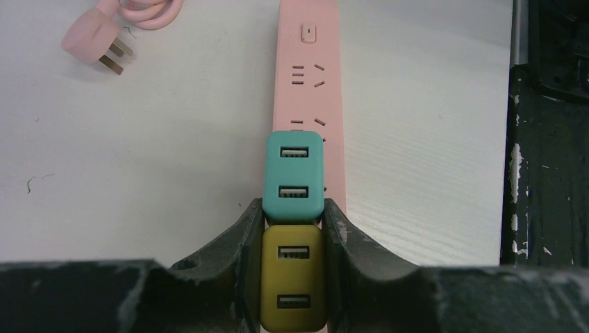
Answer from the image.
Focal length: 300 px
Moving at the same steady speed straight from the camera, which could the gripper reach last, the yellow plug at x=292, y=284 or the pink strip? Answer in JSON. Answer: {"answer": "the pink strip"}
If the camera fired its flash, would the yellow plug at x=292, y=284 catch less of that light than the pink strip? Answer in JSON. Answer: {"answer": "no"}
